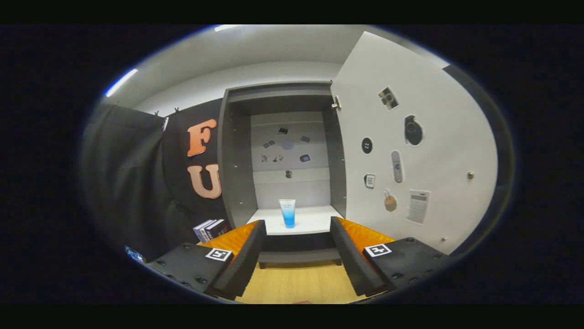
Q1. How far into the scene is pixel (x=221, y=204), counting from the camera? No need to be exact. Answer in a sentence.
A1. Looking through the camera, pixel (x=221, y=204) is about 0.82m away.

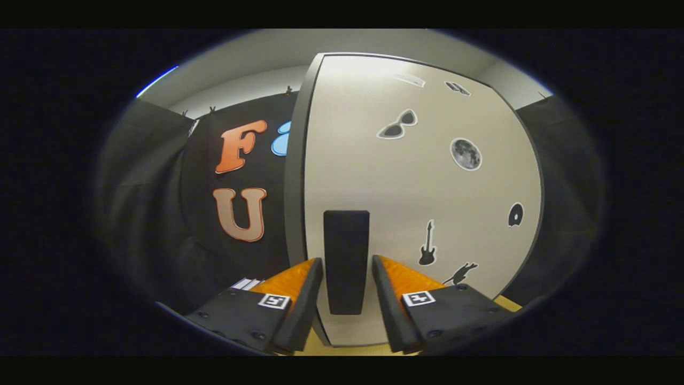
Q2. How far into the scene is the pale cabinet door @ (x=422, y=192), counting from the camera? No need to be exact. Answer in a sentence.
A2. Looking through the camera, the pale cabinet door @ (x=422, y=192) is about 0.16m away.

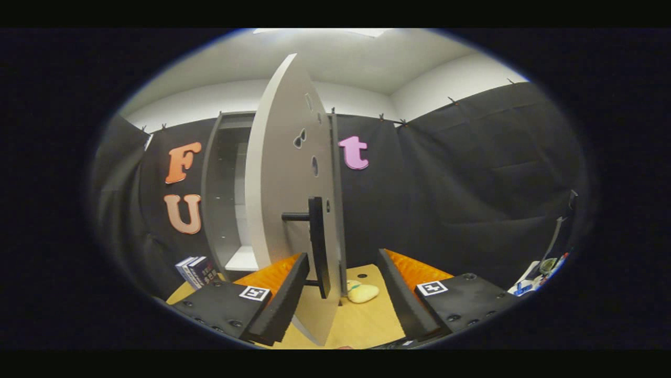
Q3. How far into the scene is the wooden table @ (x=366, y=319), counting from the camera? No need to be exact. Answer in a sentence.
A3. Looking through the camera, the wooden table @ (x=366, y=319) is about 0.44m away.

